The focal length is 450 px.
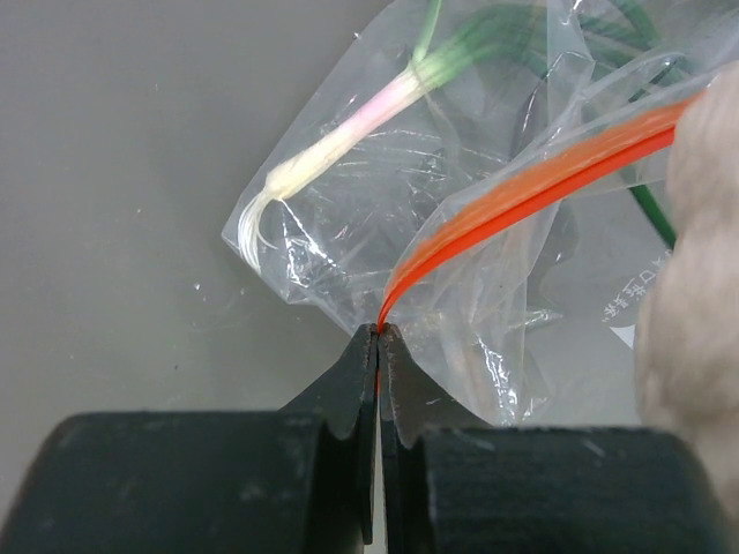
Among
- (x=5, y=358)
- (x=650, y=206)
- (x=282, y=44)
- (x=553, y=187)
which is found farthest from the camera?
(x=650, y=206)

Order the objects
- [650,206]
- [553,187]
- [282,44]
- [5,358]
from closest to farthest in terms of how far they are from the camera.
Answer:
[553,187] → [5,358] → [282,44] → [650,206]

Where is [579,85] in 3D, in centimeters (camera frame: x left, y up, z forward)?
(-12.0, 11.3, 26.4)

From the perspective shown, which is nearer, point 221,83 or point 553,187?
point 553,187

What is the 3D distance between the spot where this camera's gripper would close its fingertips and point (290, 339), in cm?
8.7

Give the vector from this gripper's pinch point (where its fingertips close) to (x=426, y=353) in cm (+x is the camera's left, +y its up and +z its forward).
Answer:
(-2.5, -1.9, 7.9)

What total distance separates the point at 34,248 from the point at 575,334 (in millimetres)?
285

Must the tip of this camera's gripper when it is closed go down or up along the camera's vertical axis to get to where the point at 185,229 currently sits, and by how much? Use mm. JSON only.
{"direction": "up", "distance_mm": 43}

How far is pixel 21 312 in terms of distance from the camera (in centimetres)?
20.0

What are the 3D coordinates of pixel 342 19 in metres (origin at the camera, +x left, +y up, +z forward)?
(0.018, 0.138, 0.238)

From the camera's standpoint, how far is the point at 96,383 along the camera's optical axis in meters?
0.205

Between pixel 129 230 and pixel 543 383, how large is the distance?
0.773 ft

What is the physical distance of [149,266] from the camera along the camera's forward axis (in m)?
0.212

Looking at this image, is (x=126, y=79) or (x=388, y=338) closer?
(x=388, y=338)

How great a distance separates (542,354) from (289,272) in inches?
6.00

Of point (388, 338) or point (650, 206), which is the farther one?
point (650, 206)

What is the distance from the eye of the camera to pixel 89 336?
20.5 centimetres

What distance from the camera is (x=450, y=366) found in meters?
0.236

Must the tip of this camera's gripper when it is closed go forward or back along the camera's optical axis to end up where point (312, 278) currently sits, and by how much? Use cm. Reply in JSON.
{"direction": "forward", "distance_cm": 8.2}

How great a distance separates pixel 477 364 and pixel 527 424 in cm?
5.2

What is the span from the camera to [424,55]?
24.8 cm

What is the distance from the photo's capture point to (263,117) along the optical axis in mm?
227

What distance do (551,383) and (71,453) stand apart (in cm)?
26.8

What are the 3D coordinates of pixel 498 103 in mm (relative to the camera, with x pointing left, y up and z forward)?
(-70, 99, 255)

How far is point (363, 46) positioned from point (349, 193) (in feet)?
0.260

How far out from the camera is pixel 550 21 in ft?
0.856

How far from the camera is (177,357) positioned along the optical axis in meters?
0.213
